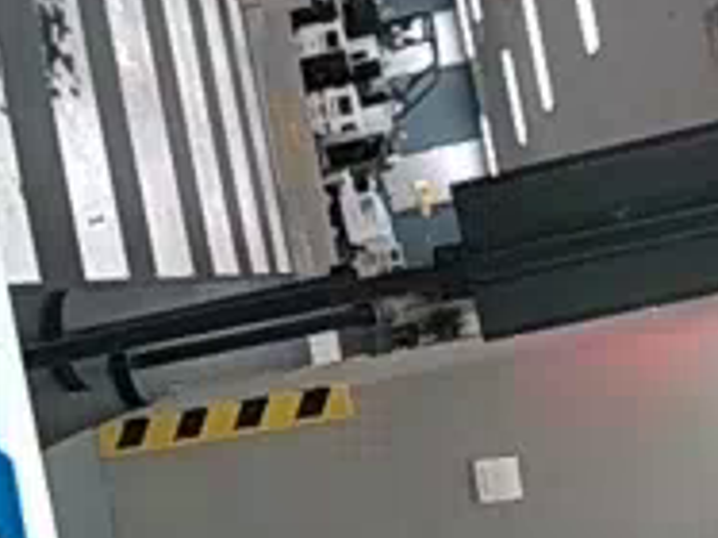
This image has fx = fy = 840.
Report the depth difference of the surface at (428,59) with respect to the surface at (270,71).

The gap is 8.3 feet.

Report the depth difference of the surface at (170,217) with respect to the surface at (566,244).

The gap is 6.7 feet.

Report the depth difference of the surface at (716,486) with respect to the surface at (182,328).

The gap is 2.1 feet.

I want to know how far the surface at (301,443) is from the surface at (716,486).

About 3.8 feet, straight-line.

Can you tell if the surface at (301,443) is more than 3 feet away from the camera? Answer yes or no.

Yes

